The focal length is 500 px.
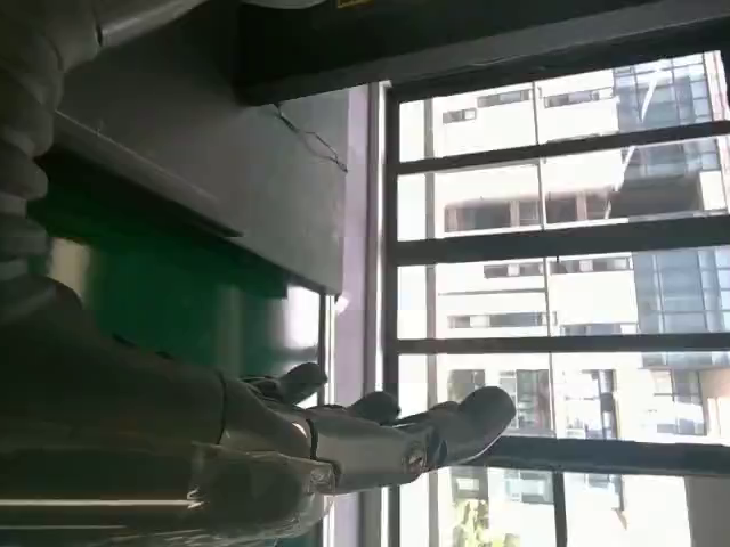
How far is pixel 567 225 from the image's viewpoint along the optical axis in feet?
7.700

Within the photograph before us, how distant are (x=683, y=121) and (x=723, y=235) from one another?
0.579 metres

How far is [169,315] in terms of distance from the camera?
0.493m

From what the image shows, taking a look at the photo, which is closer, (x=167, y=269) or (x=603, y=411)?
(x=167, y=269)

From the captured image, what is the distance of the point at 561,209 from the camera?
7.794 ft

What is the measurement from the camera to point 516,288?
93.80 inches

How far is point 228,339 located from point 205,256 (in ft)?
0.334

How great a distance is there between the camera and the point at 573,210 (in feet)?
7.727

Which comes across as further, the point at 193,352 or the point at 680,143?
the point at 680,143

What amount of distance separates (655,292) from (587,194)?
55.4 centimetres

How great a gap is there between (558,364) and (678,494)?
673 mm

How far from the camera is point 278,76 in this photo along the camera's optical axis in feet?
1.626

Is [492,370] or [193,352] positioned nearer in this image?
[193,352]

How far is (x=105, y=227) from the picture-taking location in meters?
0.425

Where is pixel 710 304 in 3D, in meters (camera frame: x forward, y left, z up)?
(2.039, -1.477, -0.135)

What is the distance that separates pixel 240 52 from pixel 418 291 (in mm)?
2098

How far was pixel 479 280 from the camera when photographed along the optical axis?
2454mm

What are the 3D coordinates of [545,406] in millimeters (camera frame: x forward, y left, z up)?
(2210, -825, -607)

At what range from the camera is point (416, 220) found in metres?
2.621

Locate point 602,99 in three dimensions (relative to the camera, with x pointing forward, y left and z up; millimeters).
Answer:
(2403, -1184, 866)

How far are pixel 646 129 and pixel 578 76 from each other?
0.440 m
